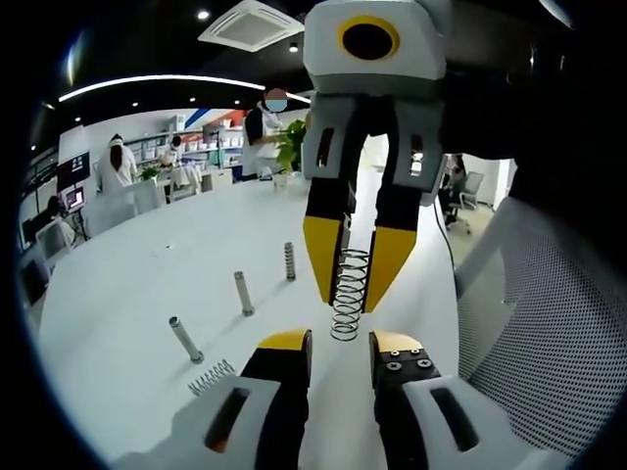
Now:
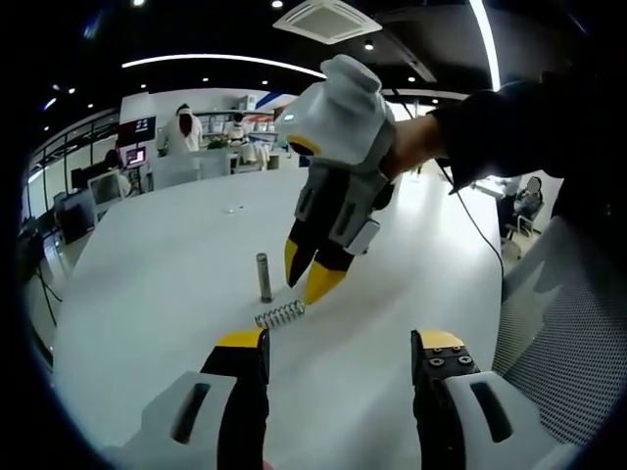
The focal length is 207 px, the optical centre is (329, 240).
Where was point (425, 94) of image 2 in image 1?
hidden
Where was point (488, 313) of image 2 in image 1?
[445, 316]
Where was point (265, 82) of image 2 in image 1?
[192, 99]
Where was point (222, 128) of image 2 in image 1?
[154, 154]
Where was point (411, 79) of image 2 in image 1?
hidden
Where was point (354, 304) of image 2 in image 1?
hidden
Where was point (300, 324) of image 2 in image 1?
hidden
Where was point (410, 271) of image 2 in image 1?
hidden
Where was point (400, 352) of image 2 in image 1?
[345, 392]
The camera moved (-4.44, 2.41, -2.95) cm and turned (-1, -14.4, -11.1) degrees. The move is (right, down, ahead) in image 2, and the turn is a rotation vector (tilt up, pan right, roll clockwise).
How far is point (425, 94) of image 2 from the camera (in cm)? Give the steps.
In image 1: hidden, so can't triangulate
Depth ≈ 319.8 cm
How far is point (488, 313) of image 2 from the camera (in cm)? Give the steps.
In image 1: (445, 316)
Lens distortion: too large to triangulate
Depth ≈ 21.4 cm
